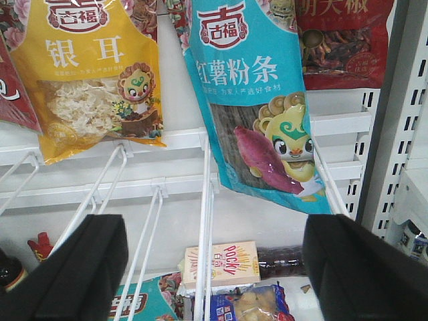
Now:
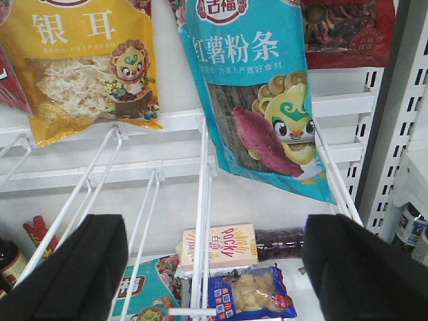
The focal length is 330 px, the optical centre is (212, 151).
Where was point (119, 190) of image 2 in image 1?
[123, 207]
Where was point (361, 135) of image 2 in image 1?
[360, 153]
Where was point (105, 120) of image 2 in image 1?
[112, 138]
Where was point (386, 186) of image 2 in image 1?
[386, 203]
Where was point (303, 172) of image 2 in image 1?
[303, 189]
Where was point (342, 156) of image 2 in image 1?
[342, 174]
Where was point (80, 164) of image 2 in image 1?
[86, 181]
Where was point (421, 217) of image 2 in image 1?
[422, 235]
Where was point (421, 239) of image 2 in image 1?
[422, 256]
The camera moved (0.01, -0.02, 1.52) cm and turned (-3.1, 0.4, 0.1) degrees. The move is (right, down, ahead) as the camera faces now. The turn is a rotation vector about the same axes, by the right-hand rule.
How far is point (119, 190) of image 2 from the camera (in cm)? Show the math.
In image 1: (123, 207)
Lens distortion: small
With the camera's turn undone = (123, 207) rotated by (3.1, -0.4, -0.1) degrees = (121, 189)
Parallax in x = 121 − 119 = 2 px, too small to triangulate
Estimated depth ≈ 65.2 cm
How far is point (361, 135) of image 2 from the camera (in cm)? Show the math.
In image 1: (360, 153)
Lens distortion: small
With the camera's turn undone = (360, 153) rotated by (3.1, -0.4, -0.1) degrees = (357, 135)
Parallax in x = 357 − 361 = -4 px, too small to triangulate
Estimated depth ≈ 59.5 cm
